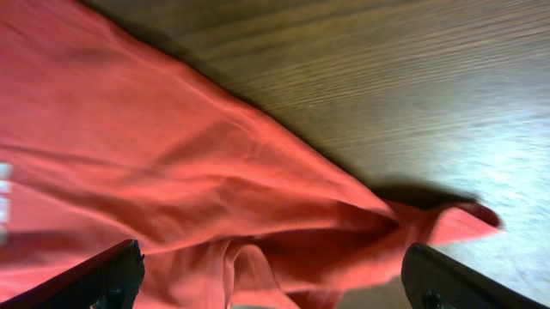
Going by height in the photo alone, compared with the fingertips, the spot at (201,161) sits higher.
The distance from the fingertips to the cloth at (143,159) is 0.154 meters.
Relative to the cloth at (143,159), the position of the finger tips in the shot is lower.
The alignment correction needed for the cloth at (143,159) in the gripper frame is 0.098 meters left and 0.020 meters down.
